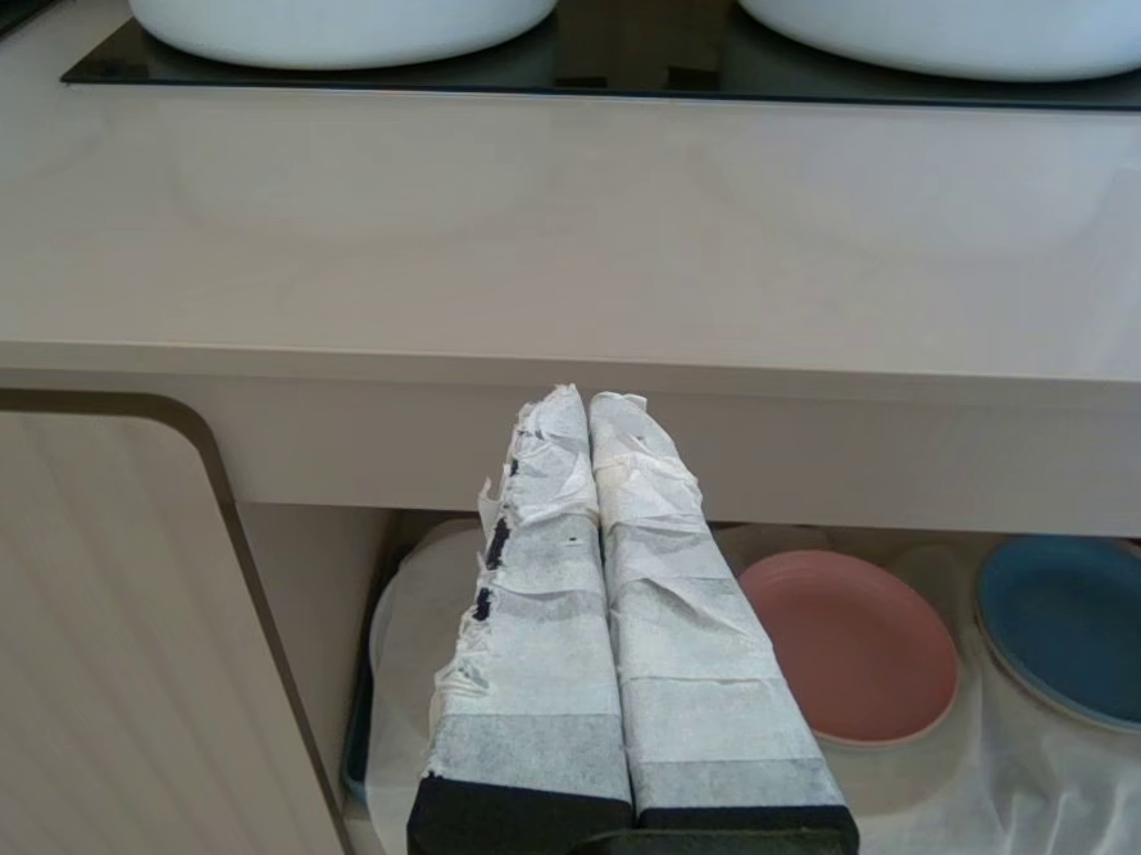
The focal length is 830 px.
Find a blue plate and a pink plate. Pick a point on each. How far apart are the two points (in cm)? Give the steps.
Blue plate: pixel (1099, 628), depth ≈ 73.3 cm
Pink plate: pixel (855, 647), depth ≈ 73.0 cm
Gap across the image ≈ 21.8 cm
Depth gap = 73.3 − 73.0 = 0.3 cm
Straight-line distance = √(gap across the image² + depth gap²) = √(21.8² + 0.3²) = 21.8 cm
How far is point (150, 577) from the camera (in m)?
0.437
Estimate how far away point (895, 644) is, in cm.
72.8
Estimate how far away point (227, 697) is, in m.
0.521
